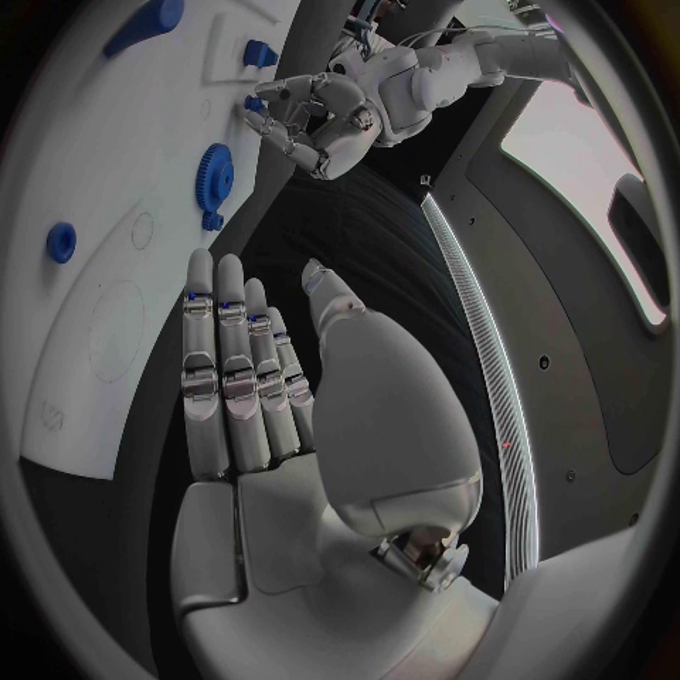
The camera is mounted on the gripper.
need distance pixel column 244, row 163 to pixel column 208, row 233
Answer in centimetres. Return JSON. -> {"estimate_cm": 10.0}
Determine whether pixel column 182, row 211 is located at a distance greater than 6.4 cm from the camera. Return JSON. -> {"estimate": true}
Camera distance of pixel column 170, row 242 in centimetres? Return JSON. -> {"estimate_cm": 12.7}
Estimate depth: pixel column 183, row 237. Answer in centimetres. Return JSON. -> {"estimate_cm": 14.4}
What is the distance between pixel column 220, row 221 and pixel column 183, row 237, measured point to point in centimetres? Return JSON. -> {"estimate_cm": 5.1}
Depth of pixel column 208, row 233 from the viewer in centimetres? Return JSON. -> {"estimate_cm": 19.3}
In this picture, how far from the camera is pixel column 220, row 221 in centimetres? Return JSON. -> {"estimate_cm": 18.3}
Measure the straight-line distance from pixel column 182, row 211 to pixel column 170, row 242. Answer in centimetres. Return JSON. -> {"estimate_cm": 2.6}
